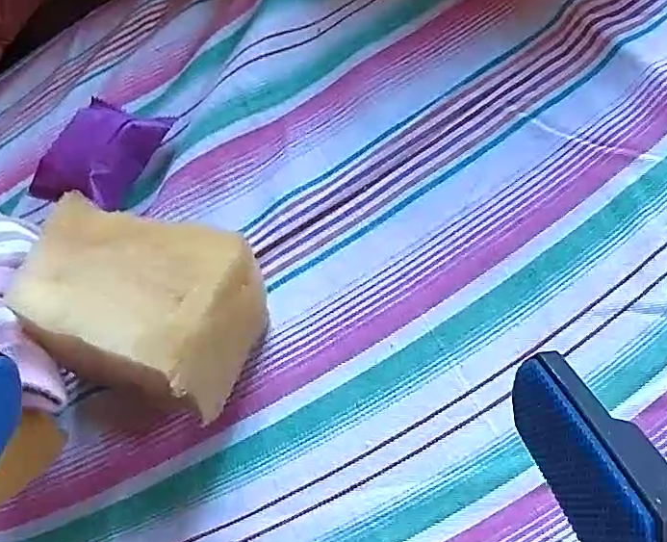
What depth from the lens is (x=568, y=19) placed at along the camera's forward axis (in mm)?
219

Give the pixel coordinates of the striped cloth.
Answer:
[462, 181]

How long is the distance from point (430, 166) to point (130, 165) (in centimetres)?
13.0

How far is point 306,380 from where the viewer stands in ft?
0.656

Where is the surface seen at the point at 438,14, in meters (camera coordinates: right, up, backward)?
(0.049, 0.111, -0.243)

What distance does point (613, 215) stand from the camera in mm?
187

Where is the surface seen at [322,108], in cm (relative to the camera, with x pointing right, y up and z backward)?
(-0.4, 6.8, -24.3)

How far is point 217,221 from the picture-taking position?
0.233 metres

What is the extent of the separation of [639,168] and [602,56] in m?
0.053

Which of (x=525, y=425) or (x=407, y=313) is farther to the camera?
(x=407, y=313)

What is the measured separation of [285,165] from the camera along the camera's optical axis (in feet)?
0.777

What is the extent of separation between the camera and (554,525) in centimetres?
15.6

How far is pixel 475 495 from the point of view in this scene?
0.168m

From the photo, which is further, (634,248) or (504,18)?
(504,18)

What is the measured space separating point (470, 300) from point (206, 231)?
0.293ft

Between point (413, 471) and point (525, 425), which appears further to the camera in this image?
point (413, 471)

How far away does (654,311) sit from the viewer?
0.170 metres

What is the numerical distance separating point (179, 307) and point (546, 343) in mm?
114
